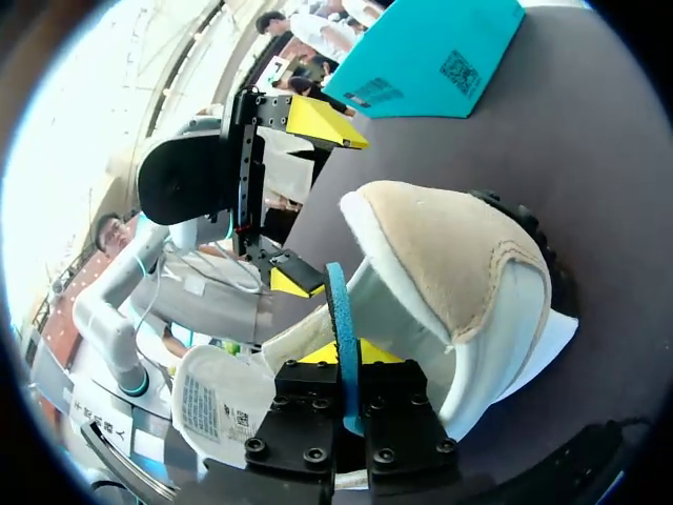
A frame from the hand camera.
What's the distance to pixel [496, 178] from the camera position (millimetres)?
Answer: 144
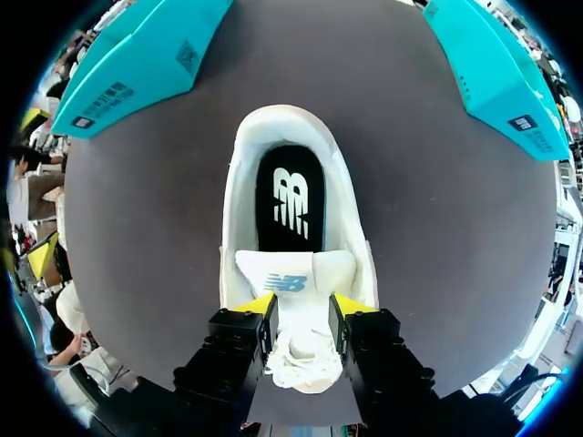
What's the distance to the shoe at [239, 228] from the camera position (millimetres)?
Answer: 128
